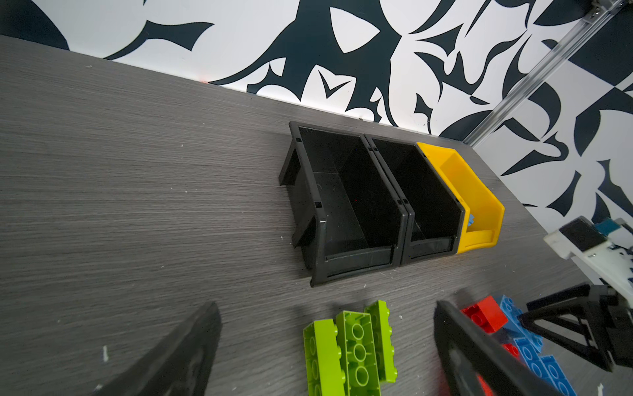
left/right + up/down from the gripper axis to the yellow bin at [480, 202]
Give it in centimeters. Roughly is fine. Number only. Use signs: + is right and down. +29, +11
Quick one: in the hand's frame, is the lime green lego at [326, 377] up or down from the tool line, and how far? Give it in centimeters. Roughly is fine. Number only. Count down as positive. +11
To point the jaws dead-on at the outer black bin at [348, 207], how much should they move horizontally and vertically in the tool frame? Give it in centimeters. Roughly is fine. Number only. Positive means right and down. +4, +9
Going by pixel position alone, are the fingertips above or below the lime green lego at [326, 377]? above
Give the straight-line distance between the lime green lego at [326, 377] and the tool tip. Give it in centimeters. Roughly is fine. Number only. 12
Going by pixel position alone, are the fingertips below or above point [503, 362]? above
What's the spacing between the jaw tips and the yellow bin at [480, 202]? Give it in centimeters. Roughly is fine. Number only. 42
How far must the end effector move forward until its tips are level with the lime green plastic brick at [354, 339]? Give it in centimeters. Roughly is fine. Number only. 7
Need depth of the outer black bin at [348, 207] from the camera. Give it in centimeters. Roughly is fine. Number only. 34
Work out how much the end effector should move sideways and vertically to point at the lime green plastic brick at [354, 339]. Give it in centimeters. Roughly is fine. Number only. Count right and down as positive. +3, +12
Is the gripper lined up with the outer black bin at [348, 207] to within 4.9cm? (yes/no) no
